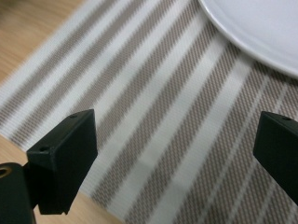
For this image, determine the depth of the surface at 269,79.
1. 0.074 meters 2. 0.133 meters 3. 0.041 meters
2
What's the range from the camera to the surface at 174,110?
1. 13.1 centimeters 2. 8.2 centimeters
1
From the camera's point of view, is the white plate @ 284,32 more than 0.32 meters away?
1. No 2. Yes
1
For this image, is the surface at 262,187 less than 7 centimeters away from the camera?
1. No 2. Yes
1
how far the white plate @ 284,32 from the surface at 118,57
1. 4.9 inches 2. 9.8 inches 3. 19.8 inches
1
